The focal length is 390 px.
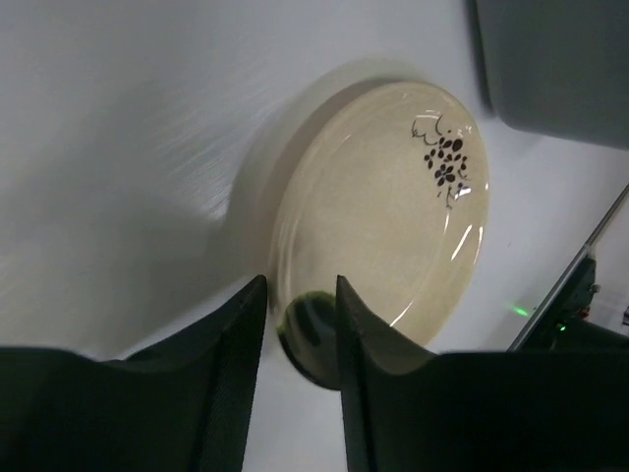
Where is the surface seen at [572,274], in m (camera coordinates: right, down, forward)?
(0.280, 0.038, 0.414)

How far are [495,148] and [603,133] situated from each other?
0.071 m

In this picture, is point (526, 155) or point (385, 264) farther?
point (526, 155)

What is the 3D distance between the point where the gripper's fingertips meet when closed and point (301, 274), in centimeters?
1.7

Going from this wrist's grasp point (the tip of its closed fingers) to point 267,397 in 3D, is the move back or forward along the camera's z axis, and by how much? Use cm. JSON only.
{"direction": "forward", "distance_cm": 3.0}

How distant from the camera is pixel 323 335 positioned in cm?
17.9

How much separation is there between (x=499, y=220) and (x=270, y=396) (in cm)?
20.3

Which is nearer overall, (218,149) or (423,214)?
(218,149)

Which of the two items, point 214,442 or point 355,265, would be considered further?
point 355,265

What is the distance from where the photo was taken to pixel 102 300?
0.404ft

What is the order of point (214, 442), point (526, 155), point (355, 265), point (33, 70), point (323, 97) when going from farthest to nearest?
point (526, 155) > point (355, 265) > point (323, 97) > point (33, 70) > point (214, 442)

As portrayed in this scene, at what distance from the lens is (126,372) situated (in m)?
0.043

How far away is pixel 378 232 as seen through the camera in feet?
0.627

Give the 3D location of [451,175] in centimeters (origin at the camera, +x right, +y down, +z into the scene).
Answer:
(7.6, -3.6, 21.5)

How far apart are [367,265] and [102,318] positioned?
117mm

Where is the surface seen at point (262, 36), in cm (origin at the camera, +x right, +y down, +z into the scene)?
(-1.8, -7.0, 13.2)

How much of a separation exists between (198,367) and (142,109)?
85mm

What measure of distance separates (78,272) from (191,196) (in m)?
0.042

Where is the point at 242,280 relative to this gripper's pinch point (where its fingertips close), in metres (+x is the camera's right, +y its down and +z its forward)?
(-0.023, 0.000, 0.005)

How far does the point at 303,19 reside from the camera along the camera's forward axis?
0.140 metres

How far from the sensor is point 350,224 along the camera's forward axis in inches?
7.02

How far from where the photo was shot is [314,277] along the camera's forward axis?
0.172m

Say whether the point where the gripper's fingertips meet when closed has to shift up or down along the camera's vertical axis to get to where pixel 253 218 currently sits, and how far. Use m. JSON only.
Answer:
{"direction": "up", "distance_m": 0.025}

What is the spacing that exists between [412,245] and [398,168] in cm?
4.5

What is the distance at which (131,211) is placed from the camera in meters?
0.121

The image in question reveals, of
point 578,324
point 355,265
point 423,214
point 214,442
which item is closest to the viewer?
point 214,442

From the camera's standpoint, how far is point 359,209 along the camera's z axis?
179 mm
